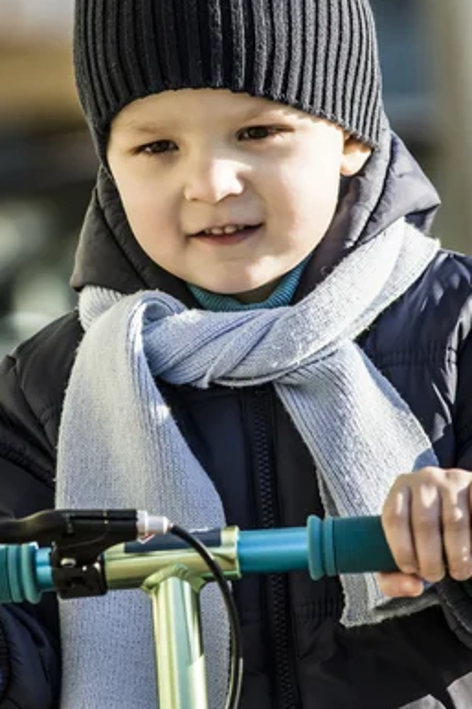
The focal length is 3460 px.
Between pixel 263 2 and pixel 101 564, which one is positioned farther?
pixel 263 2

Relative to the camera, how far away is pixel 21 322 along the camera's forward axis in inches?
425

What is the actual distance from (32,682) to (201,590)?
38cm

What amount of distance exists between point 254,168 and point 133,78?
20 centimetres

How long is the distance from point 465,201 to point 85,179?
2868 mm

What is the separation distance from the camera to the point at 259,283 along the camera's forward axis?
13.6ft

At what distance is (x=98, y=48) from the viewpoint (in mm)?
4221

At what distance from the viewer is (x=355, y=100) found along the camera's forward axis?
4288 mm

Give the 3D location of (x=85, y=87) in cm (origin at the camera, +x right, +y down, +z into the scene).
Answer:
(-19, -33, 431)

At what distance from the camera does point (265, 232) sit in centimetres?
410

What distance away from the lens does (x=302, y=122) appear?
165 inches

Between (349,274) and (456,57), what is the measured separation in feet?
20.2

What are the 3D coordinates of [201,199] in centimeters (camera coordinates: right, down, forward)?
(-4, -18, 404)

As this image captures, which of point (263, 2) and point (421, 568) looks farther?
point (263, 2)

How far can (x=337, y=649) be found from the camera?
12.9ft

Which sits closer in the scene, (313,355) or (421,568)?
(421,568)

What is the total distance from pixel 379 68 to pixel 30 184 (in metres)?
8.56

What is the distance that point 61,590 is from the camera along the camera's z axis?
3359 millimetres

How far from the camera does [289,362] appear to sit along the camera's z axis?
13.2ft

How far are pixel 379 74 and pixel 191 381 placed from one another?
1.90 ft

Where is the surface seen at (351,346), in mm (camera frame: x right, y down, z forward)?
(136, -10, 4059)
